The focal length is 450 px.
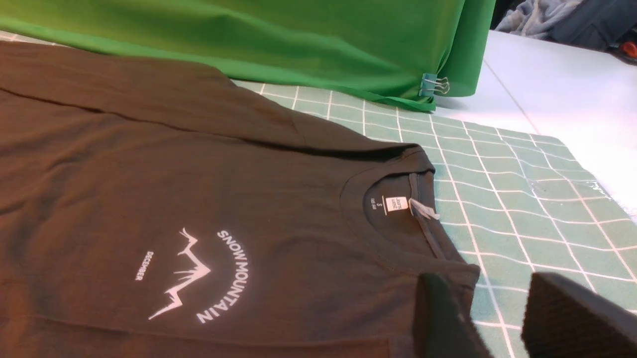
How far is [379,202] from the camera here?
44.1cm

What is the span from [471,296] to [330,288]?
0.11 metres

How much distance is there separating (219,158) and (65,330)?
0.741 feet

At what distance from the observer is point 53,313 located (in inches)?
10.77

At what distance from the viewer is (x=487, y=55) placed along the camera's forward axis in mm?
1012

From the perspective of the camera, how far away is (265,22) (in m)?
0.64

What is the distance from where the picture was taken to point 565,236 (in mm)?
447

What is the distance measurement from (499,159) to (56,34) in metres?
0.64

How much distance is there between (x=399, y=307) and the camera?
328mm

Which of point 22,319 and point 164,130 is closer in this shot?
point 22,319

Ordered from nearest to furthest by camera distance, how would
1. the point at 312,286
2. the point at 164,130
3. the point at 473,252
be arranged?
the point at 312,286
the point at 473,252
the point at 164,130

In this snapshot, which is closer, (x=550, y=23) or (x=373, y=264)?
(x=373, y=264)

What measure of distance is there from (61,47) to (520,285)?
636mm

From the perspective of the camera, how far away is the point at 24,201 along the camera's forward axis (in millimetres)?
353

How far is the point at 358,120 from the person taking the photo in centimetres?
61.2

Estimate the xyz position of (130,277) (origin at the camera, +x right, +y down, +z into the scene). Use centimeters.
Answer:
(-13.4, 6.1, 30.9)

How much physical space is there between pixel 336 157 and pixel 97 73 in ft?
1.08

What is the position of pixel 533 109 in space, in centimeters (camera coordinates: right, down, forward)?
(34.2, -12.9, 75.5)

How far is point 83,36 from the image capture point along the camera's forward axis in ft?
2.16

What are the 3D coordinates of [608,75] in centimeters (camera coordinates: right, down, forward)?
(64.3, -25.6, 103.9)

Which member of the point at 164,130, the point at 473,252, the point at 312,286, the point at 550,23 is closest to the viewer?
the point at 312,286

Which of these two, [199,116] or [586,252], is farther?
[199,116]

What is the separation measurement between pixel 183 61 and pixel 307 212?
0.37 m
